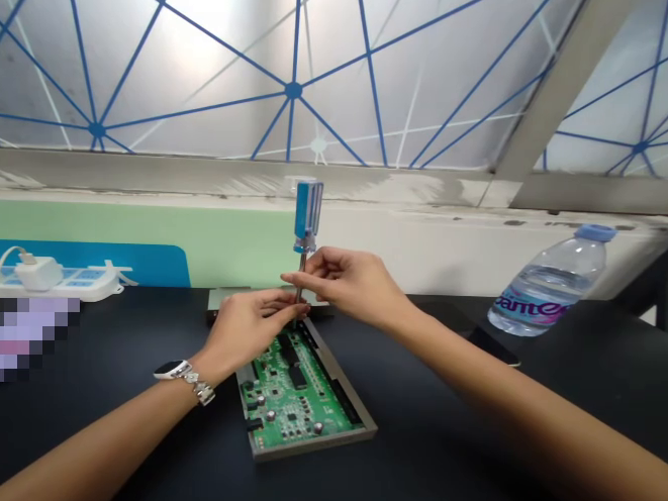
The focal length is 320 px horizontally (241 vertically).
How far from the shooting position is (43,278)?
355 mm

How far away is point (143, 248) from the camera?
43.9 cm

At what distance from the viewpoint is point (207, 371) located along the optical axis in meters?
0.244

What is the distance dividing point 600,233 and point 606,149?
0.324 m

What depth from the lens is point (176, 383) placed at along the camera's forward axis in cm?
22.1

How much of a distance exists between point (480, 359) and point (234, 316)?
21.1 cm

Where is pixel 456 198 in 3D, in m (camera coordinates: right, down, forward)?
(0.185, -0.106, 0.556)

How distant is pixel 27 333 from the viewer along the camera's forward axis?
0.318 meters

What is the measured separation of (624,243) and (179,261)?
0.684 meters

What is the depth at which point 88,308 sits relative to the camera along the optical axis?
396 mm

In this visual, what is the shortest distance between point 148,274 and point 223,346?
0.952 ft

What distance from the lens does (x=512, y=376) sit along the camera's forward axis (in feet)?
0.834

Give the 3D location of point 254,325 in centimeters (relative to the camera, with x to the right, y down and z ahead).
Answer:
(-7.7, 9.6, 29.1)

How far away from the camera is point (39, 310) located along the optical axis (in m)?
0.337

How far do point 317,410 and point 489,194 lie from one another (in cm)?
49.1

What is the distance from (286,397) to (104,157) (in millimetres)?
484

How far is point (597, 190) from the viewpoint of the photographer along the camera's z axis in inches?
26.05

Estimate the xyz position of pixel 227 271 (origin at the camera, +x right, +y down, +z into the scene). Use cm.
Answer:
(-16.7, 4.4, 47.2)
